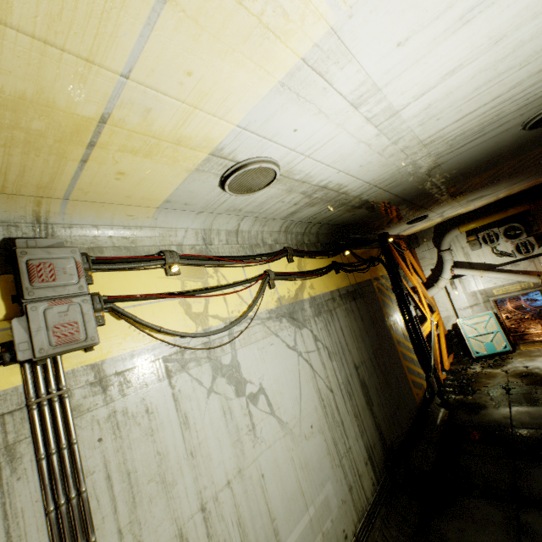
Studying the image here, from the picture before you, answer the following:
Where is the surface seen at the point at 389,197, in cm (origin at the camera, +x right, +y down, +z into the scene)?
(303, -186, 689)

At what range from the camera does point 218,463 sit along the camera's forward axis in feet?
12.0

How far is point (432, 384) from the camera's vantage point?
33.5 feet

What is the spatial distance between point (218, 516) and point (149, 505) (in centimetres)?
98

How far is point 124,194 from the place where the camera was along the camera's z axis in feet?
10.5

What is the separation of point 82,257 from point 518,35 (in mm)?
5130

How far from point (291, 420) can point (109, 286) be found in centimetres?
372

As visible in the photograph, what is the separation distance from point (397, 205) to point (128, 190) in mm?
7252

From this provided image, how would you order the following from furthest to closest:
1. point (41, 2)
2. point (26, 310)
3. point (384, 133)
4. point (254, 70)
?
point (384, 133), point (26, 310), point (254, 70), point (41, 2)

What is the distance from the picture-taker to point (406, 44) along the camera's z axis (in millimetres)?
2342

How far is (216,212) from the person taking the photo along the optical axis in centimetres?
451

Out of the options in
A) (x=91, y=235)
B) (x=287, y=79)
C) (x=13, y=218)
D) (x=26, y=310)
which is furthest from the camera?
(x=91, y=235)

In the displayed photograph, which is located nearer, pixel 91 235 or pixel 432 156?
pixel 91 235

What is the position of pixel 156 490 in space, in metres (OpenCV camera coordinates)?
(-1.29, 2.48, 3.05)

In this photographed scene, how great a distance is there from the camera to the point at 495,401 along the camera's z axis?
9.48 meters

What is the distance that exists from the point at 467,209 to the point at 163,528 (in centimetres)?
1595

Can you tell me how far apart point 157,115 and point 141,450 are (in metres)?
3.47

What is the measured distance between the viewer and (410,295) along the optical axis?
12.7 metres

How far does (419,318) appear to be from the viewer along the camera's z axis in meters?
15.8

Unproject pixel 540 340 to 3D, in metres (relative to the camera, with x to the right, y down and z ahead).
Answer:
(13.04, 3.38, 13.10)

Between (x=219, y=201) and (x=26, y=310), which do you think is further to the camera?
(x=219, y=201)

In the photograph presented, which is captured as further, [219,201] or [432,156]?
[432,156]

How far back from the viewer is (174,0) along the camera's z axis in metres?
1.54
